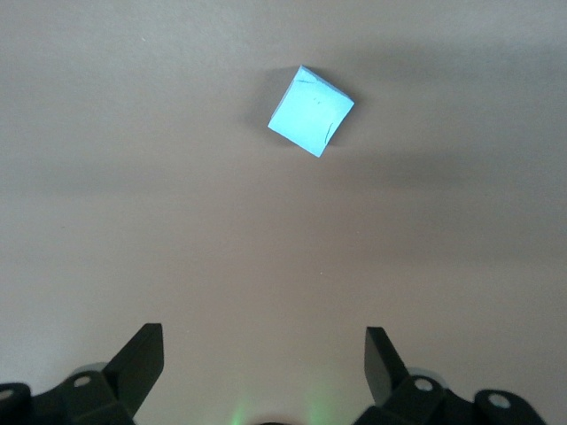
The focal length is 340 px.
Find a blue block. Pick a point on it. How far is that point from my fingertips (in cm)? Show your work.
Where the fingertips would meet: pixel (264, 346), depth: about 16.4 cm
Blue block: pixel (312, 110), depth: about 33.1 cm
Ahead = object depth - fingertip depth = 33.1 - 16.4 = 16.7 cm
Right of the fingertips: about 3.5 cm
Down from the fingertips: about -16.5 cm
Total distance = sqrt(ahead^2 + right^2 + down^2) = sqrt(16.7^2 + 3.5^2 + (-16.5)^2) = 23.7 cm
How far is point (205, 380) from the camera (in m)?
0.588
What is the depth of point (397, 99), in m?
0.375
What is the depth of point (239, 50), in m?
0.360
